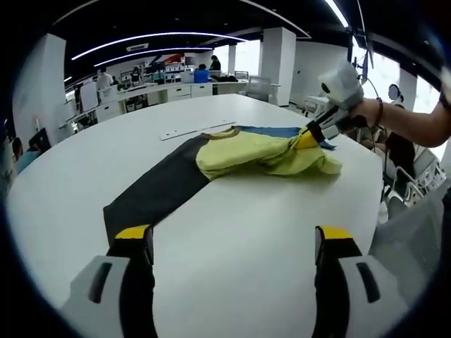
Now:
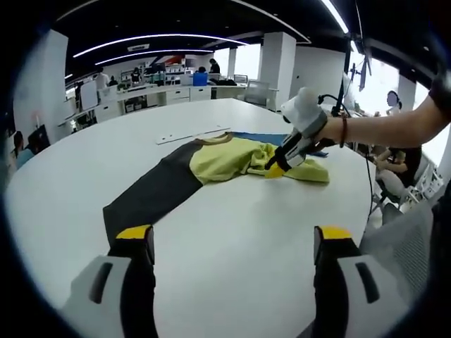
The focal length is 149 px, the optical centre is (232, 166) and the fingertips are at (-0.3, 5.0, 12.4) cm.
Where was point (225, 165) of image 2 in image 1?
[233, 159]
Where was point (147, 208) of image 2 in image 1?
[151, 206]
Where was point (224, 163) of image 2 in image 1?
[232, 158]
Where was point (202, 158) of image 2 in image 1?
[209, 152]
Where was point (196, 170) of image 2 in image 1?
[203, 165]
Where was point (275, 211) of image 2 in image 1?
[287, 206]
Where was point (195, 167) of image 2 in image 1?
[202, 162]
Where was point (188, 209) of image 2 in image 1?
[195, 206]
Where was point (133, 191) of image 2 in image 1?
[136, 188]
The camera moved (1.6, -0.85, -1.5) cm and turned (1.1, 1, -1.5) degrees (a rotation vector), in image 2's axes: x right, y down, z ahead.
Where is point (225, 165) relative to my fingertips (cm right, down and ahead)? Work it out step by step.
Match in image 1: (233, 159)
Lens distortion: small
Without the rotation = (233, 159) rotated by (-1.1, -1, 1.5) degrees = (231, 162)
Disparity in x = 231 - 225 = 6 px, too small to triangulate
Depth ≈ 35.0 cm
Right of the camera = (x - centre x) × depth / focal length = (225 - 232) × 35.0 / 149 = -1.6 cm
Down from the camera = (y - centre y) × depth / focal length = (165 - 166) × 35.0 / 149 = -0.2 cm
Offset = (right, down, depth) - fingertips = (-1.6, -0.2, 35.0) - (-0.3, 5.0, 12.4) = (-1.3, -5.2, 22.6) cm
Between the fingers? no
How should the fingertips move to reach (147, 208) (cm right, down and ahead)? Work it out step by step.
Match in image 1: (151, 206)
Lens distortion: too large to triangulate
Depth ≈ 23.6 cm
Right of the camera ≈ -15.6 cm
Down from the camera ≈ 7.8 cm
Offset = (right, down, depth) - fingertips = (-15.6, 7.8, 23.6) - (-0.3, 5.0, 12.4) = (-15.3, 2.8, 11.2) cm
Between the fingers? no
